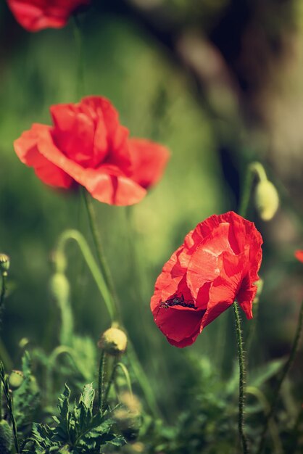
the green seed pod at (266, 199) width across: 0.013m
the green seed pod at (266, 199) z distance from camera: 0.485m
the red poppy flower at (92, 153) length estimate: 0.072m
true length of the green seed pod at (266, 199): 0.022m
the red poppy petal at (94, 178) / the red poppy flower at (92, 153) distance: 0.019m
